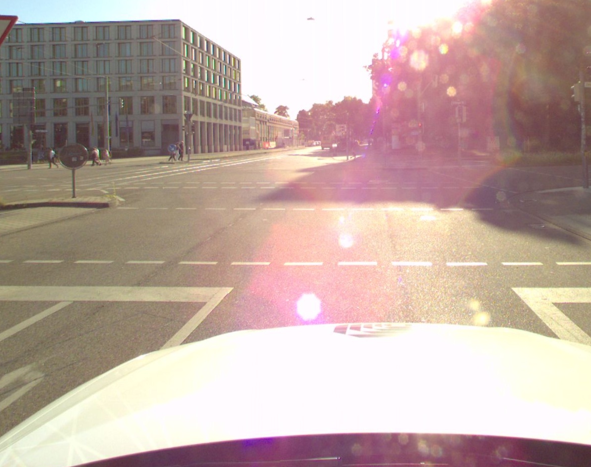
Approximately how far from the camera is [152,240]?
833 cm

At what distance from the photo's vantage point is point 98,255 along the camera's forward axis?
24.3 ft

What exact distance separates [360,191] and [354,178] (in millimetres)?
4869

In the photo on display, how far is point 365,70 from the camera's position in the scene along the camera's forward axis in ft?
162

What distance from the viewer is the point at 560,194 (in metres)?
12.0

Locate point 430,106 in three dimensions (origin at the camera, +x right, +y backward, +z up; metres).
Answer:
(12.56, -42.29, 11.41)

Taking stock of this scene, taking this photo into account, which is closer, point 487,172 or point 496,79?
point 487,172

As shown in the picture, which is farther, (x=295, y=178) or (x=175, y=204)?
(x=295, y=178)

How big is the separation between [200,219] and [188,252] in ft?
9.64

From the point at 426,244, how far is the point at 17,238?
6.61 meters

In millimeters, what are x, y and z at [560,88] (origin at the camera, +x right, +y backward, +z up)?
(23412, -38445, 12295)

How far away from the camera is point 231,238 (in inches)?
324

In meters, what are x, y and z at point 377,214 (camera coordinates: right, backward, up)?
(1.79, -10.27, 0.39)

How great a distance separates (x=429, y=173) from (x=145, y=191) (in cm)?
1172

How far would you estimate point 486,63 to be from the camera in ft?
130

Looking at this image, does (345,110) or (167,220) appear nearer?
(167,220)

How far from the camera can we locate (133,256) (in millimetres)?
7280

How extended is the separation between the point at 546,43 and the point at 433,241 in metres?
37.9

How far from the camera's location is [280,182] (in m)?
18.8

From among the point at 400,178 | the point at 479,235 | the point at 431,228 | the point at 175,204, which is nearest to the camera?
the point at 479,235

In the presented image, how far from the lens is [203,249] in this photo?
7545mm

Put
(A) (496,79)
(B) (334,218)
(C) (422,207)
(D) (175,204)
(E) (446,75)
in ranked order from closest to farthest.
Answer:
(B) (334,218), (C) (422,207), (D) (175,204), (A) (496,79), (E) (446,75)

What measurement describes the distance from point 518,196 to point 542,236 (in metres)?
5.67
